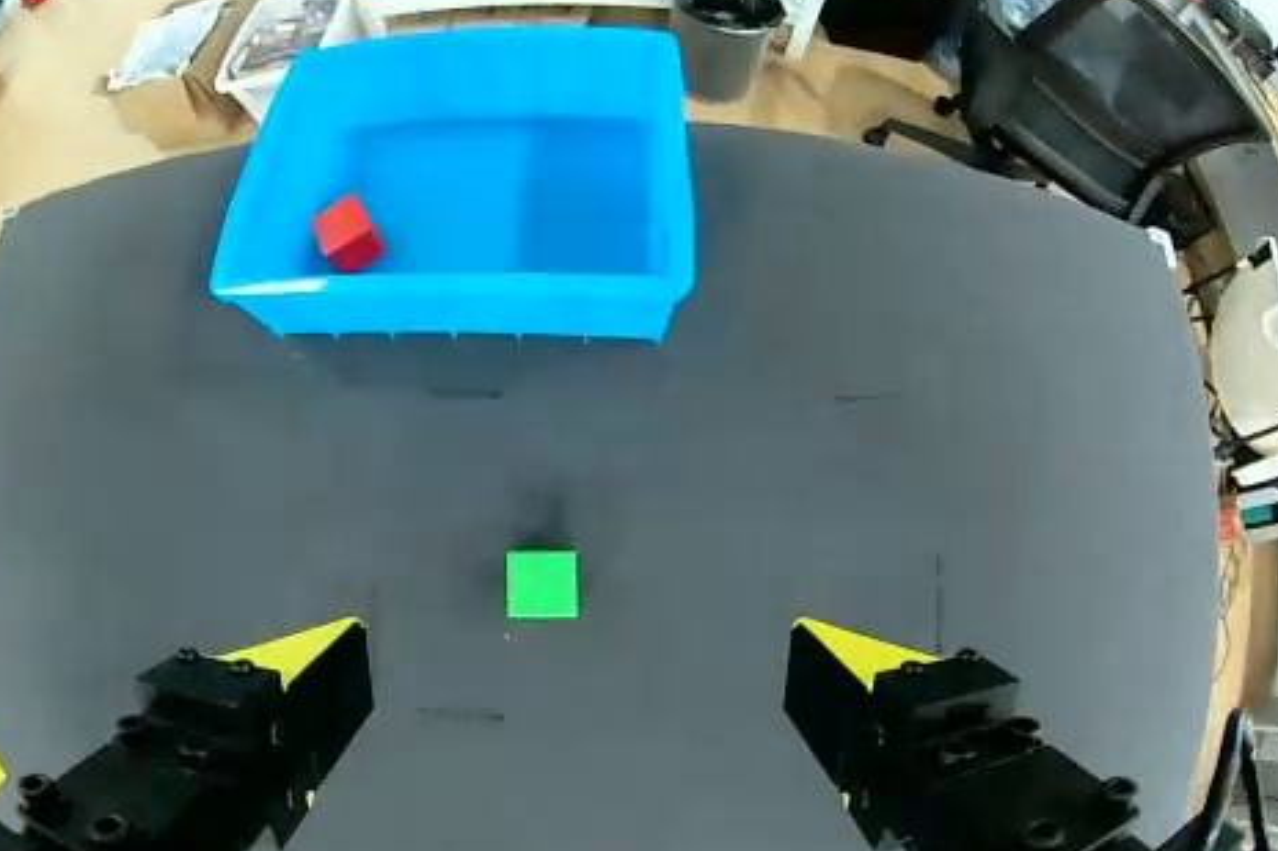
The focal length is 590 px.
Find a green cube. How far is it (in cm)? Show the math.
Location: (541, 574)
Endpoints: (508, 585), (577, 585)
Apparent span = 577 - 508 = 69 px
True span ~ 2.9 cm
Depth = focal length * true span / apparent span = 590 * 2.9 / 69 = 24.8 cm
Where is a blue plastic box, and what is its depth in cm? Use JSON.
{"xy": [516, 161], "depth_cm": 31.8}
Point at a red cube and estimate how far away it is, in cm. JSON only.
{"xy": [351, 243], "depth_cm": 27.7}
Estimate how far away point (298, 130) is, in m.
0.277
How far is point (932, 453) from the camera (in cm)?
28.8
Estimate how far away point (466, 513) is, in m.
0.274
